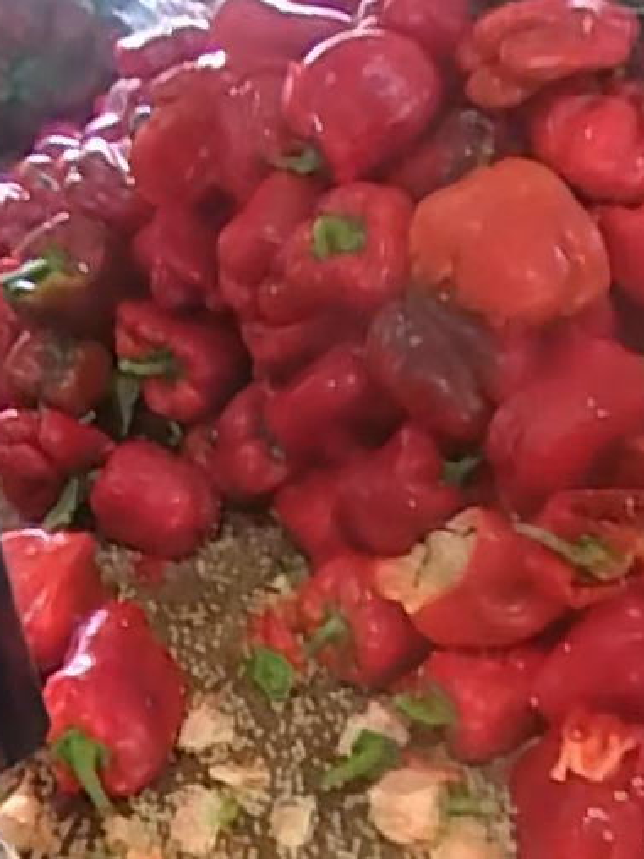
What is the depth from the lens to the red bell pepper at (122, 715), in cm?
68.0
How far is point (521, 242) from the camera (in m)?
0.667
